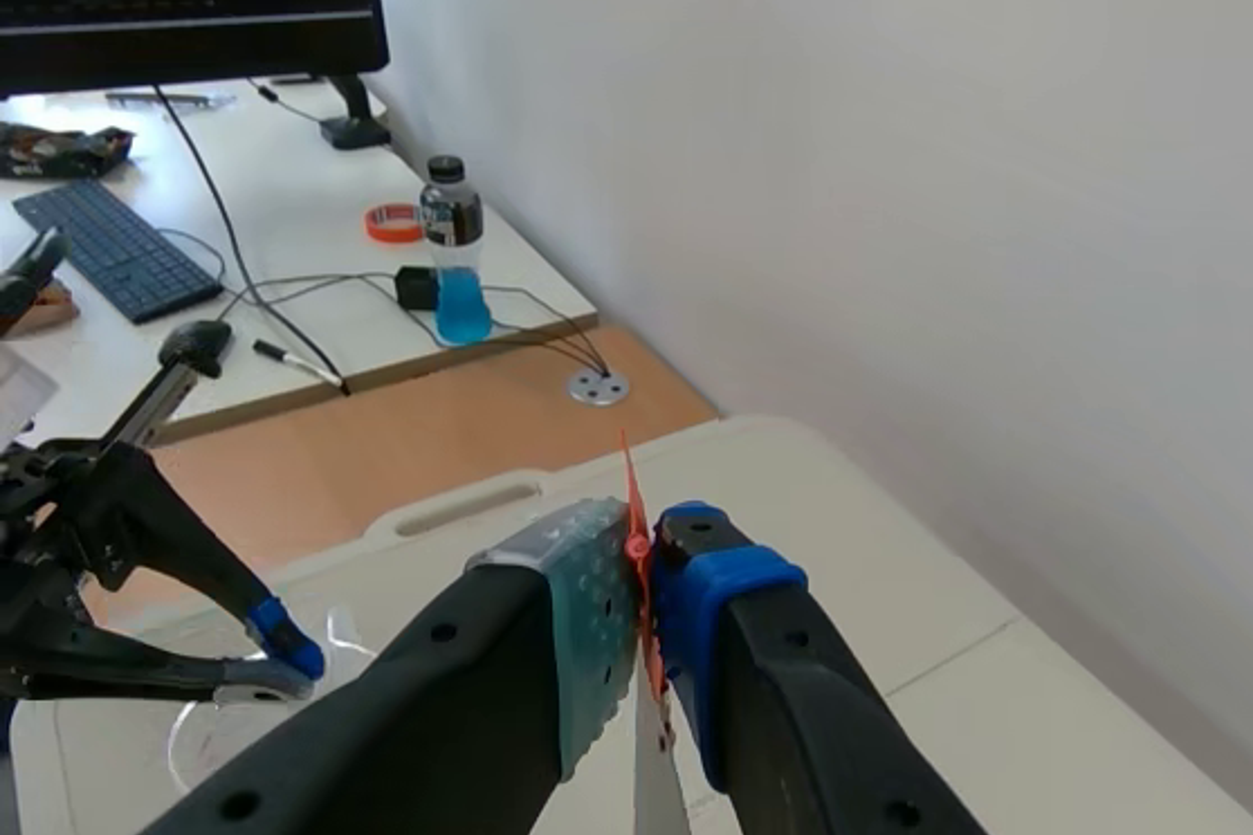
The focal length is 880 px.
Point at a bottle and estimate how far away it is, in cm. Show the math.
Location: (452, 212)
Opposite edges: (445, 155), (464, 345)
Size in pixels = sqrt((464 - 445)^2 + (345 - 155)^2) = 191 px
Physical size ≈ 22.8 cm
Distance from the camera = focal length * physical size / size in pixels = 880 * 22.8 / 191 = 105.0 cm
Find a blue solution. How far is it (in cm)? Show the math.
Location: (465, 319)
Opposite edges: (464, 268), (464, 344)
Size in pixels = 344 - 268 = 76 px
Physical size ≈ 9.3 cm
Distance from the camera = focal length * physical size / size in pixels = 880 * 9.3 / 76 = 107.7 cm
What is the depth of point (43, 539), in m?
0.27
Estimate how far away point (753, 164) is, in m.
0.85
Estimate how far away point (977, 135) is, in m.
0.64
